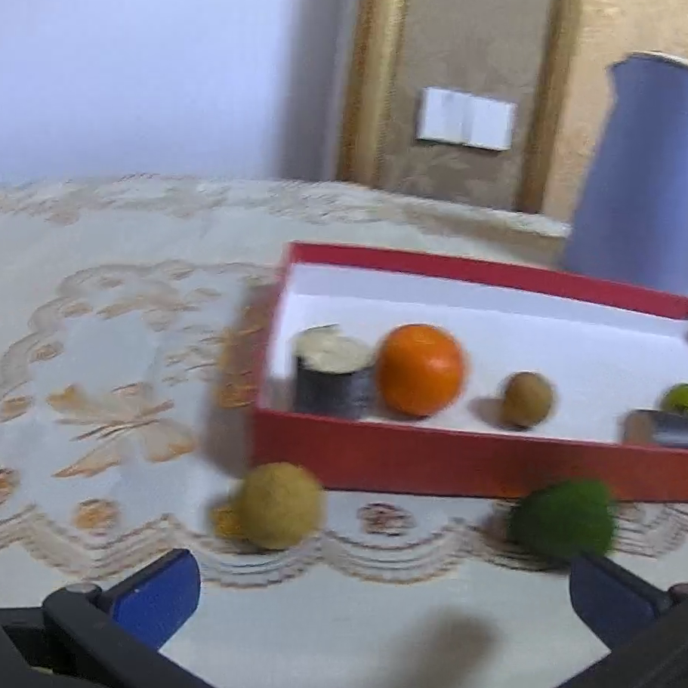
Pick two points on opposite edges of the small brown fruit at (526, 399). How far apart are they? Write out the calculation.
Actual size: about 2.4 cm
Edges: (504, 394), (553, 406)
Size in the image = sqrt((553 - 504)^2 + (406 - 394)^2) = 50 px
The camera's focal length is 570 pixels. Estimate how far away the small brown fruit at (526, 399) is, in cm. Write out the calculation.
Distance = focal length * actual size / size in the image = 570 * 2.4 / 50 = 27.4 cm
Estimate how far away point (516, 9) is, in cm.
76.4
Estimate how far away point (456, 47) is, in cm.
78.0
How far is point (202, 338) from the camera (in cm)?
28.6
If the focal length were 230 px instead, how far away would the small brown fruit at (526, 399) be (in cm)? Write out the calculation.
Distance = focal length * actual size / size in the image = 230 * 2.4 / 50 = 11.0 cm
